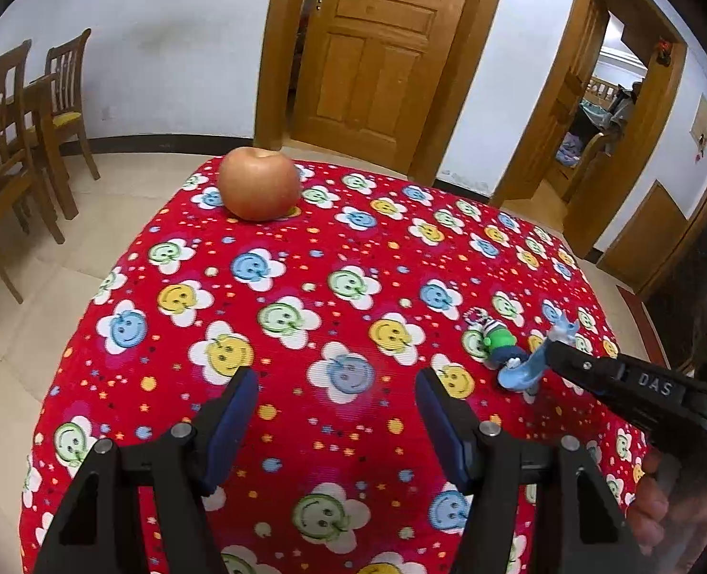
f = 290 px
Operator: How far is the spot at pixel [141, 136] from where the picture was taken in cm?
Robot: Depth: 125.8 centimeters.
Operator: how about the spot at pixel [482, 178], is it farther than 84 centimeters from the camera
Write 1 for yes and 0 for no.
Robot: 1
Operator: distance from camera to the spot at pixel [400, 177] in cm?
Robot: It's about 159.7 centimeters away.
Operator: Could you estimate how far the spot at pixel [166, 339] is from the camera in cm?
Robot: Roughly 15.1 centimeters from the viewpoint.
